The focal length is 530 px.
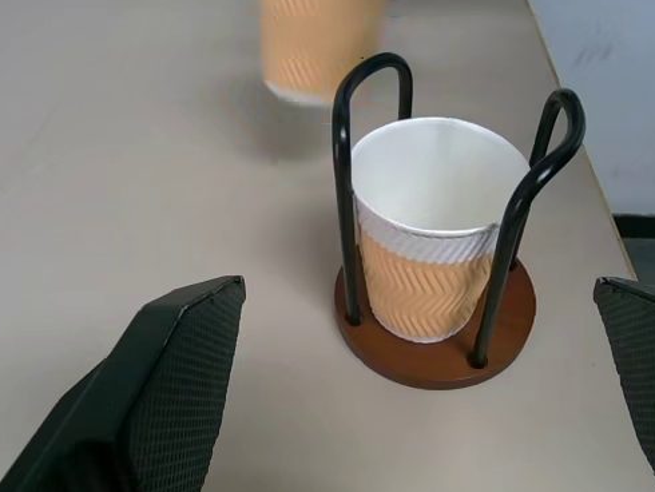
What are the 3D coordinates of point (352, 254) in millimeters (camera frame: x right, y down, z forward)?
(11, 4, 230)

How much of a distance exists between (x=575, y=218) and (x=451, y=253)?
0.512ft

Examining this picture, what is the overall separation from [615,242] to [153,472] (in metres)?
0.302

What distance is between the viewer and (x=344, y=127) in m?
0.196

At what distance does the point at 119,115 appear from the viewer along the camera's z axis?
0.414 metres

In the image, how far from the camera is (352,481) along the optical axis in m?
0.227

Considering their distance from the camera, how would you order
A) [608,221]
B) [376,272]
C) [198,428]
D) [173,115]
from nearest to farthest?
1. [198,428]
2. [376,272]
3. [608,221]
4. [173,115]

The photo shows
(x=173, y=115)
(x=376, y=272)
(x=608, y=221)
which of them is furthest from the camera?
(x=173, y=115)

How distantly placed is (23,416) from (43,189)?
168 millimetres

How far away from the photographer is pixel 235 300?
102 mm

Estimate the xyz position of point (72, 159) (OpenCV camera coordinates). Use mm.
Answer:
(-179, -61, 384)

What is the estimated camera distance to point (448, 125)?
0.229 meters

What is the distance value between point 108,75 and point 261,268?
0.259 m

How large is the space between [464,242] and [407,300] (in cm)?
4.4

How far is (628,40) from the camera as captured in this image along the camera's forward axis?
31.61 inches

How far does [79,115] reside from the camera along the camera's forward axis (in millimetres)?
418

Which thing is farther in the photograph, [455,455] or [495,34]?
[495,34]

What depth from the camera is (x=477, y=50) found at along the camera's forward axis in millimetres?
436

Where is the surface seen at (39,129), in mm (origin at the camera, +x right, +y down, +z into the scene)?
(-217, -88, 411)

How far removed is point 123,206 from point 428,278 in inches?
8.79

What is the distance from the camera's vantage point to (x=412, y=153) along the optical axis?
23.7 centimetres

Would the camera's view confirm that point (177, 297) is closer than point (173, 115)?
Yes

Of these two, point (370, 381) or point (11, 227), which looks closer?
point (370, 381)
